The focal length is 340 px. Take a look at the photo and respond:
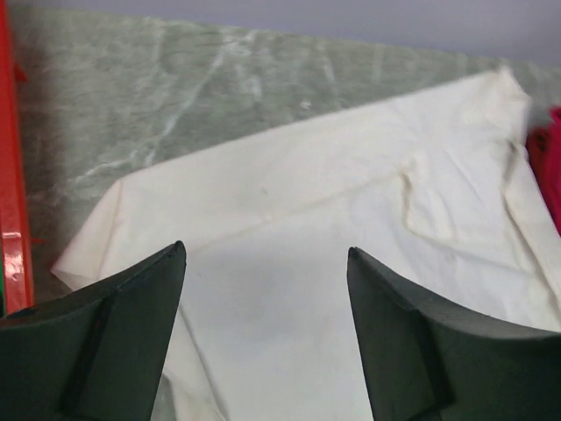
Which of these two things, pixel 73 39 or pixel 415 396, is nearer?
pixel 415 396

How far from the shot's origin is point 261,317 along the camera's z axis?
0.358m

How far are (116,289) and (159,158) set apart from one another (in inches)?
10.66

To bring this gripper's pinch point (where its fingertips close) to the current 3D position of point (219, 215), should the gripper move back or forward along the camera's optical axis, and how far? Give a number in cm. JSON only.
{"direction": "forward", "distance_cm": 20.6}

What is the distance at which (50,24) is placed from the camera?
32.1 cm

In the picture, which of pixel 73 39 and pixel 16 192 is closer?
pixel 16 192

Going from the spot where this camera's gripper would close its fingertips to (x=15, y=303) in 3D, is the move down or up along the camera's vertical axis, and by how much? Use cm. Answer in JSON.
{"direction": "down", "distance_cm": 4.2}

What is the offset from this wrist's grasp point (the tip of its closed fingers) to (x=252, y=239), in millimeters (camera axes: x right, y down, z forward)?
(-23, 11, 215)

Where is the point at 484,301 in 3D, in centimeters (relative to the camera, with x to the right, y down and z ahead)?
(28.1, 12.1, 46.6)

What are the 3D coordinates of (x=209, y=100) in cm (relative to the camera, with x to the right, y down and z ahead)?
(-7.4, -12.0, 36.6)

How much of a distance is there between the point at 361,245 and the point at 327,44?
253 mm

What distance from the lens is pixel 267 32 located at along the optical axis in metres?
0.400

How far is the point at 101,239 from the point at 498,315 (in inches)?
20.04

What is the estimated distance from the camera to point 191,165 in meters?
0.352

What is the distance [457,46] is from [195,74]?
0.385m

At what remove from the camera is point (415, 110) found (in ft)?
1.521

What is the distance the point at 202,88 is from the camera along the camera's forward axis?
14.36 inches

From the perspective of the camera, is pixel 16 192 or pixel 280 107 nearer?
pixel 16 192

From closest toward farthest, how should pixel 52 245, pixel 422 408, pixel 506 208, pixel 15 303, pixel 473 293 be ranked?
pixel 422 408 → pixel 15 303 → pixel 52 245 → pixel 473 293 → pixel 506 208

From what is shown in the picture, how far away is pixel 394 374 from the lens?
88 millimetres

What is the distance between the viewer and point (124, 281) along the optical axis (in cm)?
10.0

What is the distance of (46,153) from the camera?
12.13 inches

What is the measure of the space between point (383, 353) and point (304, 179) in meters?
0.306

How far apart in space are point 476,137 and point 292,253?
1.109 feet

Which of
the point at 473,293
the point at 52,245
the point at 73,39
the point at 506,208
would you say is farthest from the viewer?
the point at 506,208

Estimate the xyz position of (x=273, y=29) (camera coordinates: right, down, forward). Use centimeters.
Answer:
(-0.6, -21.6, 40.2)

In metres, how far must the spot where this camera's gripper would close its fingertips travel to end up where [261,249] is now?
0.219
